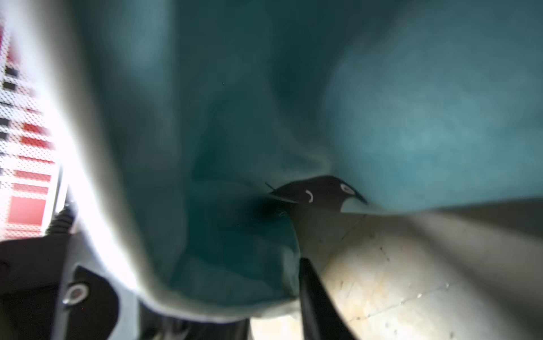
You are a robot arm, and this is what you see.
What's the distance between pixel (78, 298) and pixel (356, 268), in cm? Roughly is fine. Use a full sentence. A straight line from pixel (78, 298) to pixel (356, 268) would be 16 cm long.
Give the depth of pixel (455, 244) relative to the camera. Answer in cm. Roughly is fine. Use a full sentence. Pixel (455, 244) has a depth from the camera of 10 cm.
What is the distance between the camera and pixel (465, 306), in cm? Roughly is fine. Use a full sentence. Seen from the camera, pixel (465, 306) lies at a depth of 9 cm.
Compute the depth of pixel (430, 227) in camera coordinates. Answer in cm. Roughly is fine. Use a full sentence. Pixel (430, 227) sits 11 cm from the camera.
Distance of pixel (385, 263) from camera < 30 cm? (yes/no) Yes.
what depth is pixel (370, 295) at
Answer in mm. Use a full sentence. The distance from the camera to pixel (370, 295) is 135 mm.
